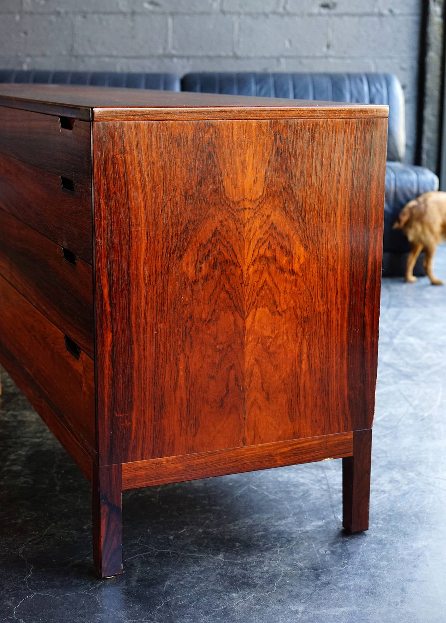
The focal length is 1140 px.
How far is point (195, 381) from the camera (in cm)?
179.3
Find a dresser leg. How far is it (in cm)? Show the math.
Position in the image: (107, 519)
Opposite edges: (107, 466), (107, 577)
Apparent size = 577 - 466 = 111 px
Real size ~ 17.4 cm
Depth = focal length * real size / apparent size = 1140 * 17.4 / 111 = 178.7 cm
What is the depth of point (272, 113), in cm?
174.5
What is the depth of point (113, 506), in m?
1.785
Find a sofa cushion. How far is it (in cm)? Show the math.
Position in the image: (314, 90)
Opposite edges: (187, 73), (402, 107)
Apparent size = sqrt((402 - 187)**2 + (107 - 73)**2) = 218 px
Real size ~ 82.6 cm
Depth = focal length * real size / apparent size = 1140 * 82.6 / 218 = 431.9 cm
